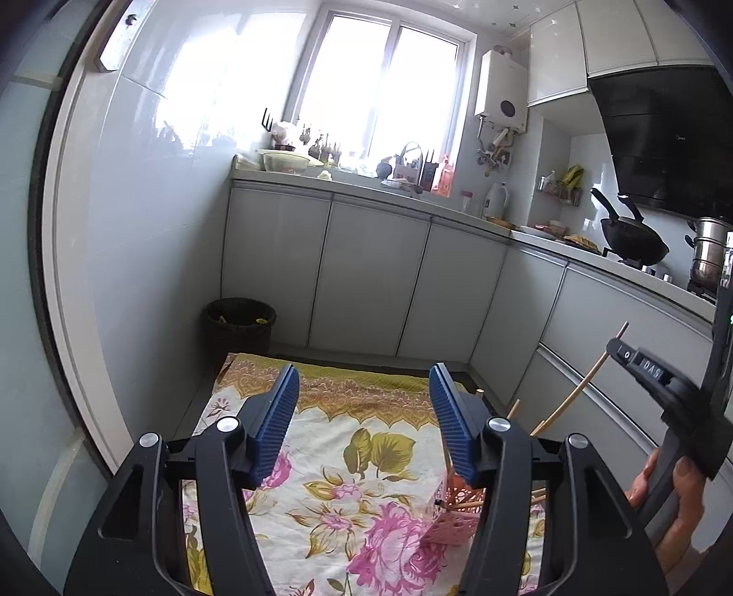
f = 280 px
farther from lens, the surface at (521, 209) or the floral cloth at pixel (366, 458): The surface at (521, 209)
lens-to-surface at (422, 498) distance: 37.3 cm
viewer distance to the surface at (597, 358): 63.3 cm
the surface at (417, 145) depth from viewpoint: 152.1 cm
range delta the surface at (330, 347) minus the surface at (188, 313): 46.4 cm
